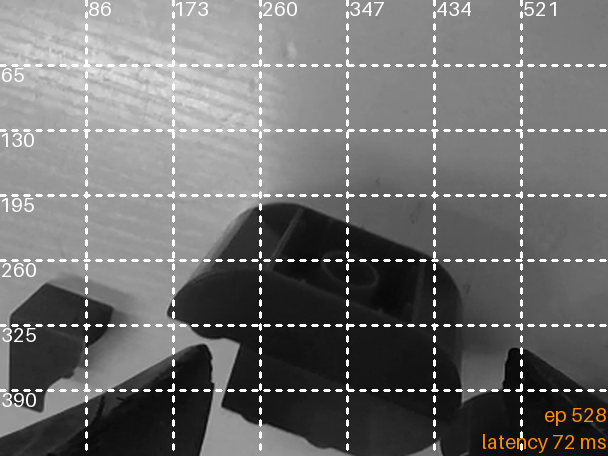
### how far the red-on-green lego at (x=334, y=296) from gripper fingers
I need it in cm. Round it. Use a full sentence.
The red-on-green lego at (x=334, y=296) sits 3 cm from the gripper's fingertips.

